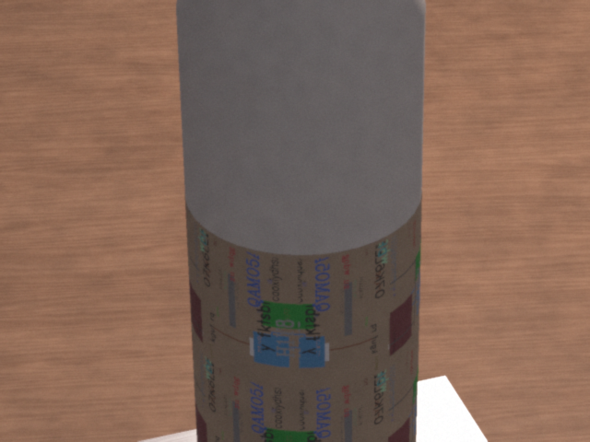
Input: Measure how far the spot at pixel <423, 9> and the spot at pixel <319, 410> are from each other. Answer in m.
Output: 0.16 m
Input: I'd like the distance from the camera to the spot at pixel <319, 410>. Answer in m.
Output: 0.81 m
Input: Can you measure the spot at pixel <393, 304> to the spot at pixel <153, 44>, in m?
Output: 2.20 m
Input: Please verify whether the lens is less than 2 m from the spot at pixel <524, 93>.
Output: Nope
Input: How far into the scene is the spot at pixel <153, 44>, counting from the camera, in m?
Output: 2.97 m
